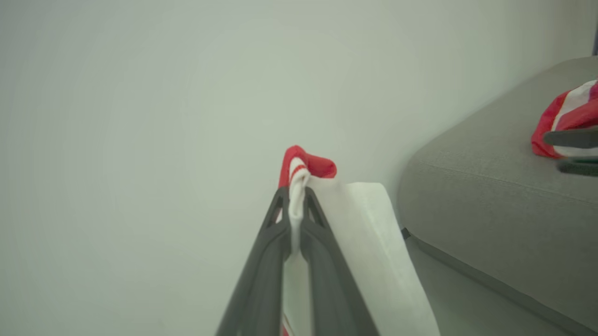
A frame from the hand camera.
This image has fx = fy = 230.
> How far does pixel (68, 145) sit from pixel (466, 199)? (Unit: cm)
67.7cm.
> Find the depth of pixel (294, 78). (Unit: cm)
43.5cm.
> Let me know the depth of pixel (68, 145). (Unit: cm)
31.1cm.
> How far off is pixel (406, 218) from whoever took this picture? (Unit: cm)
60.3cm.
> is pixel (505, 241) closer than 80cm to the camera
Yep.
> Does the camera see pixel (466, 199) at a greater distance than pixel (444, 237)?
Nope.
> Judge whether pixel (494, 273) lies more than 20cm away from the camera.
Yep.
